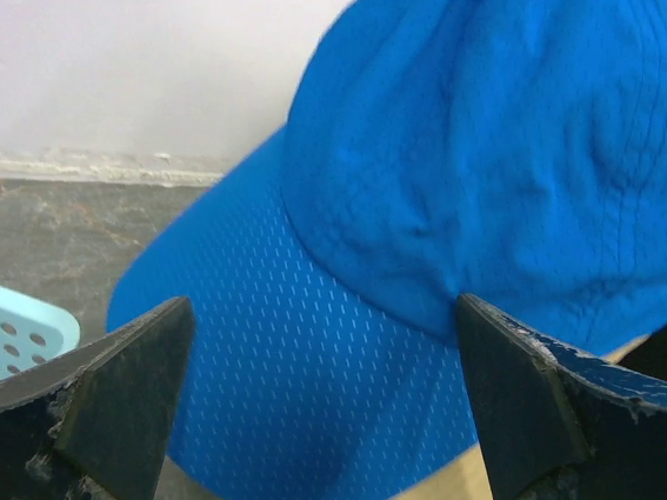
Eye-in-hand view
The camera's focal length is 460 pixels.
[request] how far behind the surface at <342, 197>, depth-wise, is the surface at <169, 82>?
[reply] roughly 247 mm
[request] how far behind the surface at <58, 475>, depth-wise, is the surface at <25, 247>?
[reply] roughly 266 mm
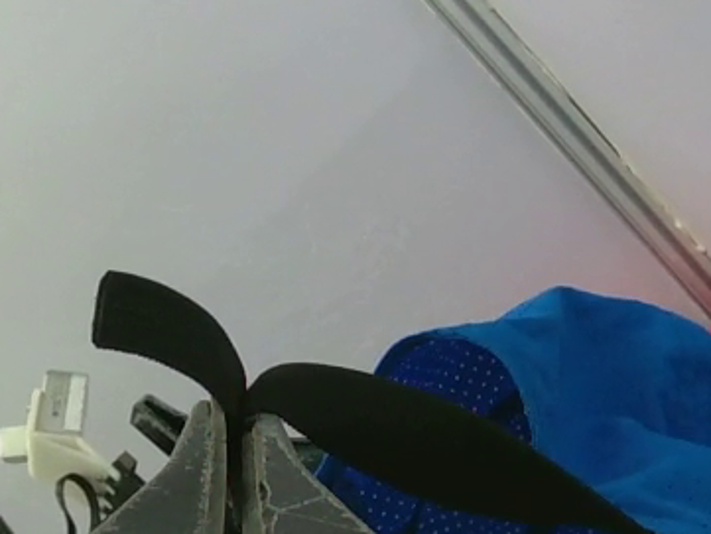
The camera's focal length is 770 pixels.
[request] how far behind the surface at <211, 523>, depth-wise, is the surface at <227, 176>?
[reply] roughly 688 mm
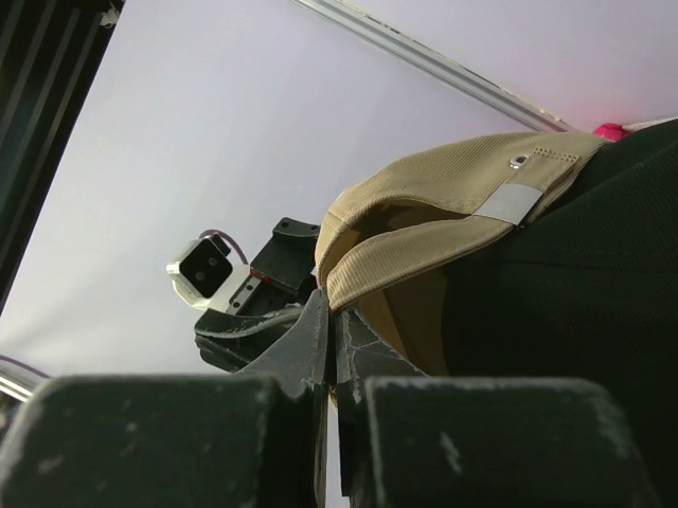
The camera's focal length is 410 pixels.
[request] how far behind the surface at <475, 413>, depth-wise, is the surface at <445, 215>?
[reply] roughly 115 mm
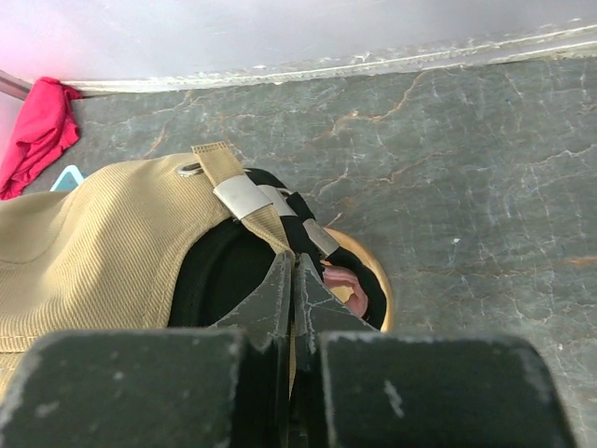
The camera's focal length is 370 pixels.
[request] how far behind the surface at <123, 315>, depth-wise, is the surface at <72, 34>?
[reply] roughly 313 mm
